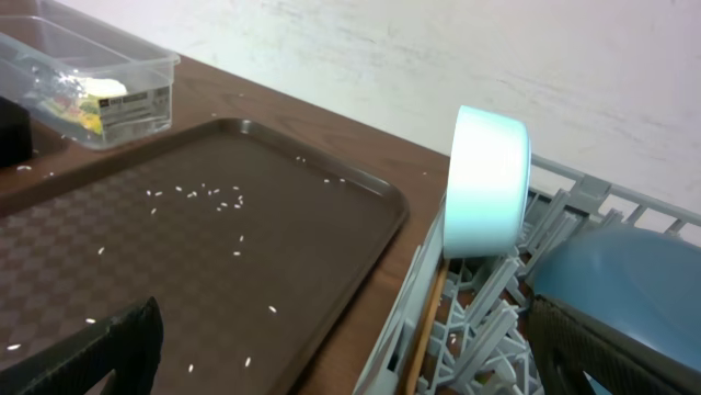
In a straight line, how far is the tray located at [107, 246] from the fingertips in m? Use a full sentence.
The Euclidean distance from the gripper fingertips to the tray located at [107, 246] is 0.287 meters.
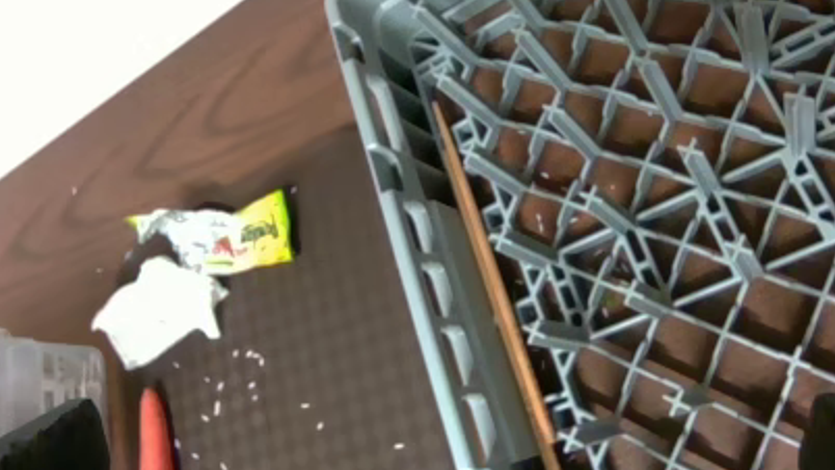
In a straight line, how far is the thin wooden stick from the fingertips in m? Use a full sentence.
The Euclidean distance from the gripper fingertips to the thin wooden stick is 0.326 meters.
